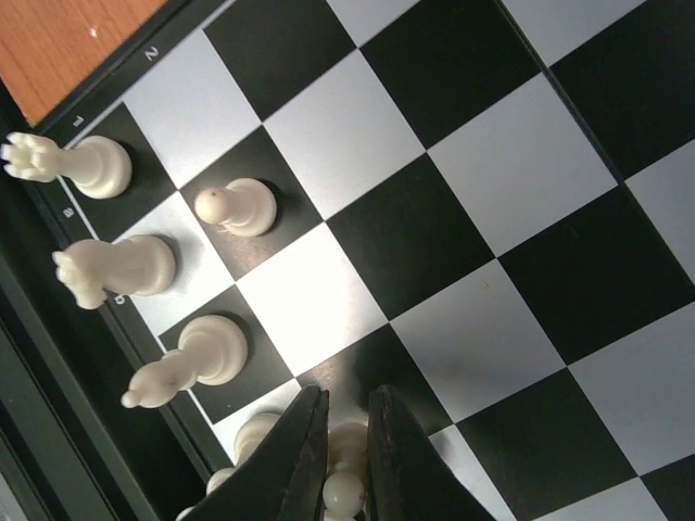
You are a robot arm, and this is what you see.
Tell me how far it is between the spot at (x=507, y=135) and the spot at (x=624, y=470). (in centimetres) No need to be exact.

About 9 cm.

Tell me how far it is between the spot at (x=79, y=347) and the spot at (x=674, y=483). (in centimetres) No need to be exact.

About 20 cm.

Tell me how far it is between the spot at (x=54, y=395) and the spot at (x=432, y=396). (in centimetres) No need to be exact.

About 15 cm.

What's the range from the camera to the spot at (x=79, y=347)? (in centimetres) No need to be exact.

It's 17 cm away.

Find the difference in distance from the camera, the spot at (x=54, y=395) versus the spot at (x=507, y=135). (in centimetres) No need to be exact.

It's 6 cm deeper.

